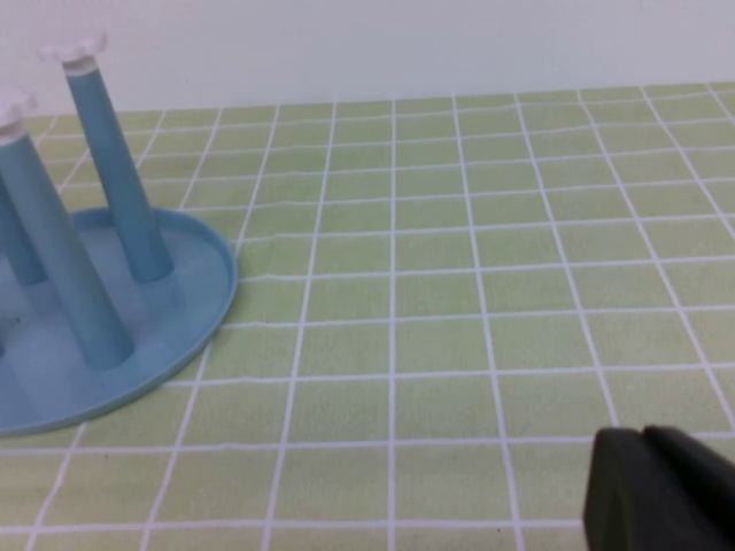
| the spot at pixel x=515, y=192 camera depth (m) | 0.449 |
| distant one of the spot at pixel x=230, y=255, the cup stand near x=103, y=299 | spot at pixel x=230, y=255 |
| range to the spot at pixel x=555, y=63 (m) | 0.545 |
